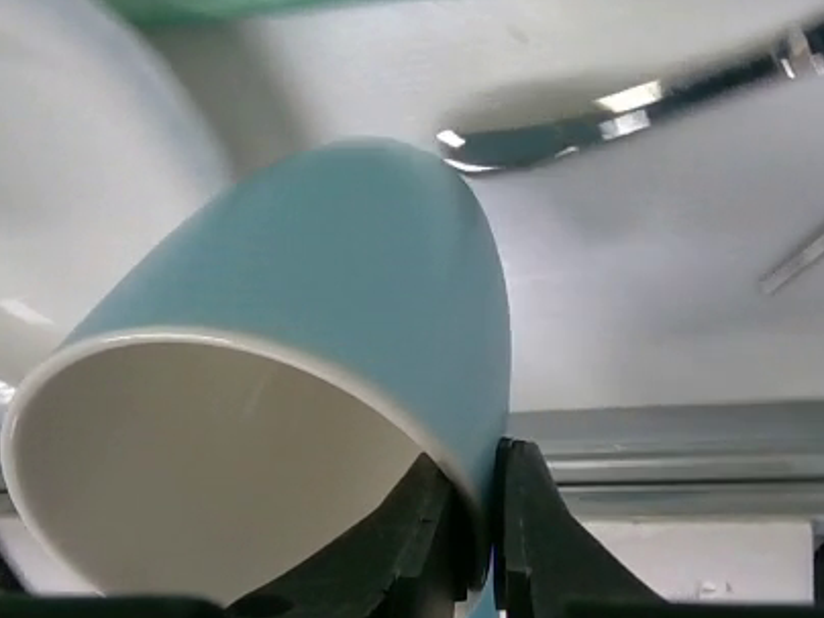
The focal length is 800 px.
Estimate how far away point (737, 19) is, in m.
0.232
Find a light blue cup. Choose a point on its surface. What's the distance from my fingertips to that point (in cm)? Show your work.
Where the fingertips would meet: pixel (484, 460), depth ≈ 14.9 cm
Light blue cup: pixel (309, 337), depth ≈ 11.0 cm
Ahead = object depth − fingertip depth = 11.0 − 14.9 = -3.9 cm
Right of the fingertips ≈ -2.3 cm
Down from the fingertips ≈ -2.2 cm
Distance = √(ahead² + right² + down²) = √((-3.9)² + (-2.3)² + (-2.2)²) = 5.0 cm
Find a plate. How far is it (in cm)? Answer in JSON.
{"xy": [29, 147], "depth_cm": 30.5}
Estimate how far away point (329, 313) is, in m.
0.115
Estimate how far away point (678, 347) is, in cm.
28.8
